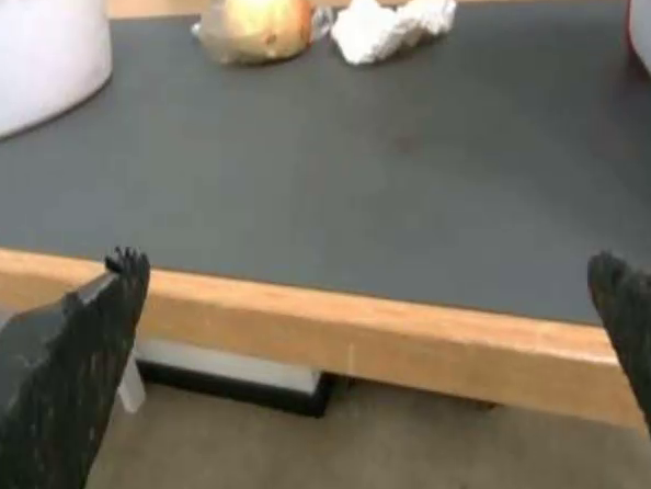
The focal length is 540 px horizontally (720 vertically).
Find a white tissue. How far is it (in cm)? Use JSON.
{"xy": [369, 30], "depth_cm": 41.0}
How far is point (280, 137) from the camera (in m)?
0.344
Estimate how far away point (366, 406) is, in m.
1.225
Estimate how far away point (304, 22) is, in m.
0.447
